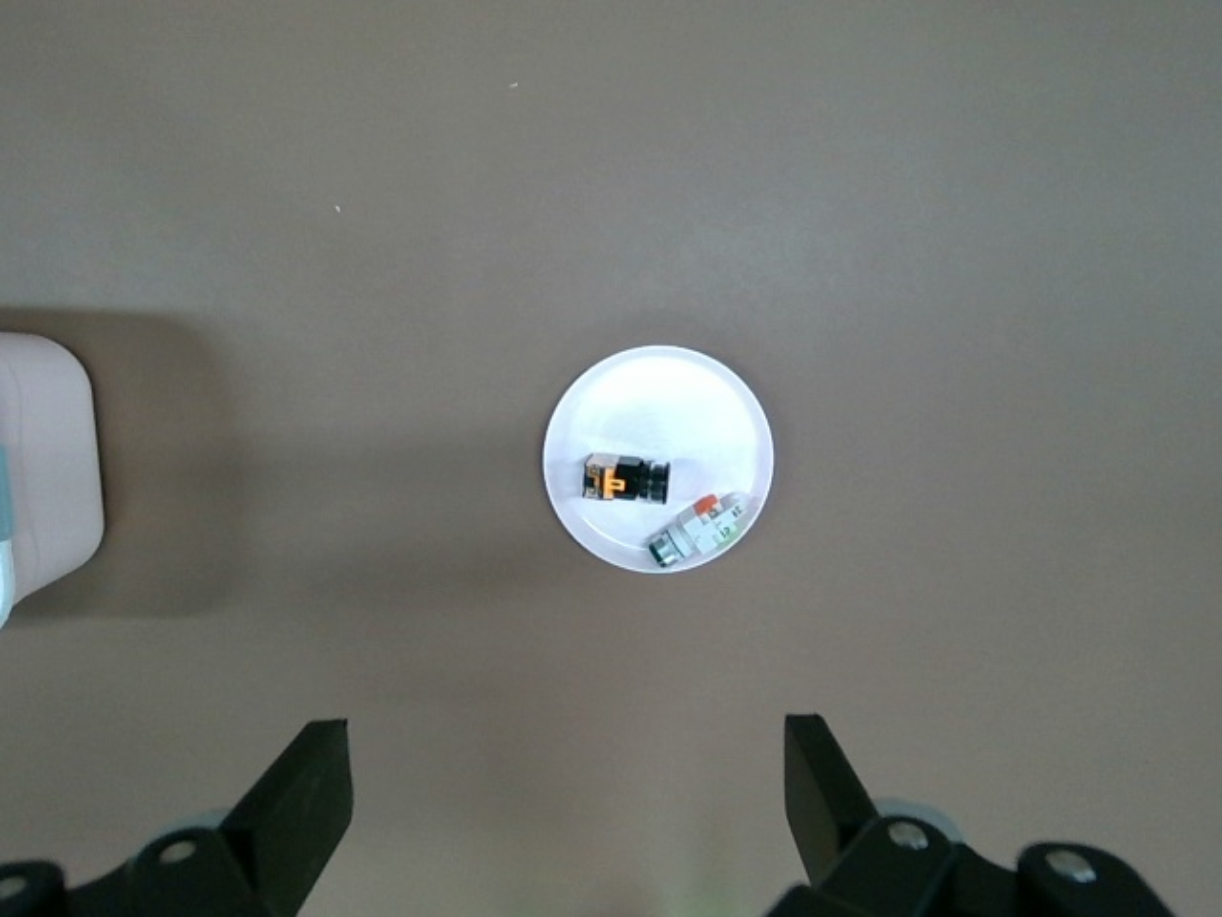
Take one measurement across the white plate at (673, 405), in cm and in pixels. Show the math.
True size ~ 18.4 cm
Edge pixels: (543, 459), (772, 459)
Size in pixels = 772 - 543 = 229 px
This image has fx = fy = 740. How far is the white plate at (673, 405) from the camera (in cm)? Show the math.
Distance = focal length * true size / size in pixels = 740 * 18.4 / 229 = 59.5 cm
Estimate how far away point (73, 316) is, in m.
0.59
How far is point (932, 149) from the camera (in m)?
0.57
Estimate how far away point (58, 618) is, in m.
0.64
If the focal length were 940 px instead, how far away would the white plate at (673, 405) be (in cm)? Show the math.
Distance = focal length * true size / size in pixels = 940 * 18.4 / 229 = 75.5 cm
